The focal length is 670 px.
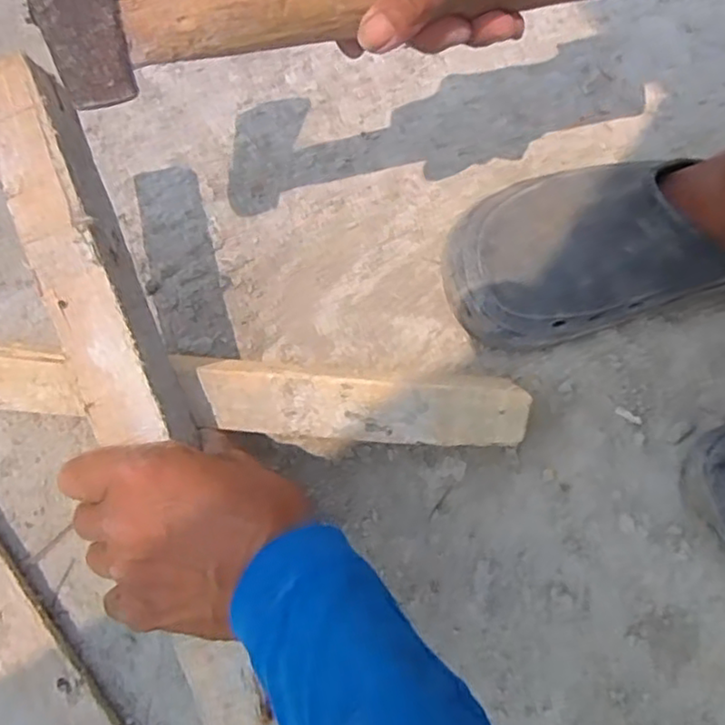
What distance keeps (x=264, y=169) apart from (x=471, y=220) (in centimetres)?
16.3

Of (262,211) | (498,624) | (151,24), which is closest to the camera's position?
(151,24)

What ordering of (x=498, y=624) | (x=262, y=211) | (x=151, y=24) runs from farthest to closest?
(x=262, y=211) > (x=498, y=624) > (x=151, y=24)

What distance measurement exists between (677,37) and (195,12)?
428 mm

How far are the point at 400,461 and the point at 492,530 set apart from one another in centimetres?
6.9

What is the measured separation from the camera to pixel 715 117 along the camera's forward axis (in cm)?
52.0

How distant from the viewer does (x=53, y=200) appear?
1.060ft

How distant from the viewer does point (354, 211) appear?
0.489 metres

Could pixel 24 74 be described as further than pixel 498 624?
No

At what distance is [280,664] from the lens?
10.55 inches

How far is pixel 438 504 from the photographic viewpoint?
0.429 metres

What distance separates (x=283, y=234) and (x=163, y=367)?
0.168 meters

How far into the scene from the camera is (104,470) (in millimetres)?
319

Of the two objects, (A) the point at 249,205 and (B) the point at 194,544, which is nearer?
(B) the point at 194,544

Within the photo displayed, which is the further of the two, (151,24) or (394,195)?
(394,195)

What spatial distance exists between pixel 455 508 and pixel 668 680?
0.147 metres

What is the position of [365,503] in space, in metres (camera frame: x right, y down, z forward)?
(0.001, 0.088, 0.428)

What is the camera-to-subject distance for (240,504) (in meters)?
0.313

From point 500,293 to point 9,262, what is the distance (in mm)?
346

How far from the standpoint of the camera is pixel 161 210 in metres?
0.482

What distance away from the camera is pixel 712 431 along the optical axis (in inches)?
17.53

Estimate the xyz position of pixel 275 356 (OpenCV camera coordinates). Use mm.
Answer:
(-60, -5, 453)

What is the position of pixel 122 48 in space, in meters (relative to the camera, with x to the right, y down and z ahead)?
(-0.113, -0.147, 0.297)
